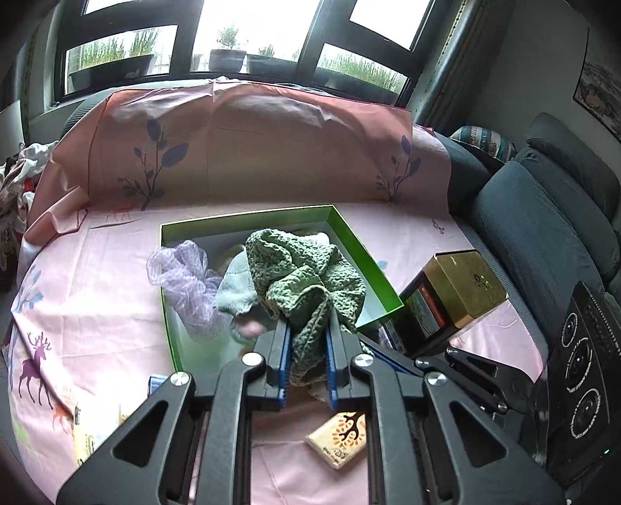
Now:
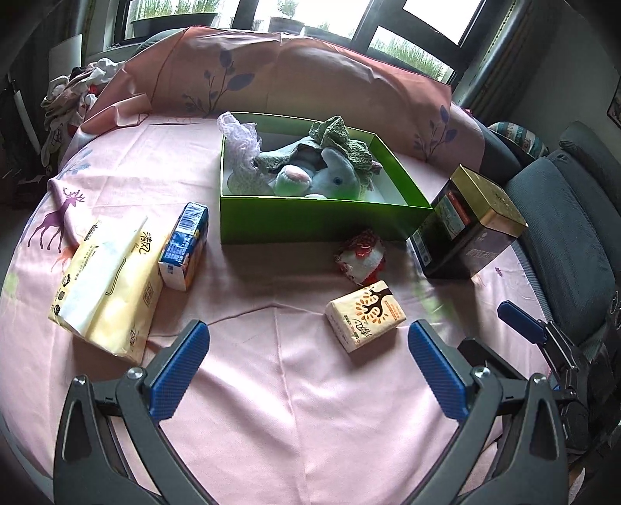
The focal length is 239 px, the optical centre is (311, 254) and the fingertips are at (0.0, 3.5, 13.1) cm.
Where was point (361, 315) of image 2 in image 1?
[339, 443]
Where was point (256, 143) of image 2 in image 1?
[197, 282]
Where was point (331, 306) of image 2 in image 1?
[310, 440]
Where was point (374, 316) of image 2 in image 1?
[351, 440]
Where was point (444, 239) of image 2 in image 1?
[418, 335]
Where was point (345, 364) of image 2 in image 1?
[331, 476]
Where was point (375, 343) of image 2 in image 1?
[355, 457]
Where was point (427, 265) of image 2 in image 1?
[401, 355]
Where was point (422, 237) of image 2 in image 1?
[395, 327]
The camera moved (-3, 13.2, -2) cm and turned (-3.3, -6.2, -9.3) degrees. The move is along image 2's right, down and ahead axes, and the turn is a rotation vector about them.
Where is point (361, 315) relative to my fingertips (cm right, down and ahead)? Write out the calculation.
In image 1: (339, 443)
Lens distortion: too large to triangulate
Depth by eye ~ 21.9 cm
Right of the camera ~ 4.8 cm
Down from the camera ~ 5.9 cm
Offset = (right, down, depth) - fingertips = (4.8, 5.9, 21.9) - (0.0, 3.5, 13.1) = (4.8, 2.4, 8.8) cm
Between the fingers? no
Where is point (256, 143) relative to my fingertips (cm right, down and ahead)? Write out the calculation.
In image 1: (197, 282)
Lens distortion: too large to triangulate
Depth by eye ~ 25.8 cm
Right of the camera ~ -6.6 cm
Down from the camera ~ -13.3 cm
Offset = (right, down, depth) - fingertips = (-6.6, -13.3, 25.8) - (0.0, 3.5, 13.1) = (-6.6, -16.8, 12.7) cm
Between the fingers? no
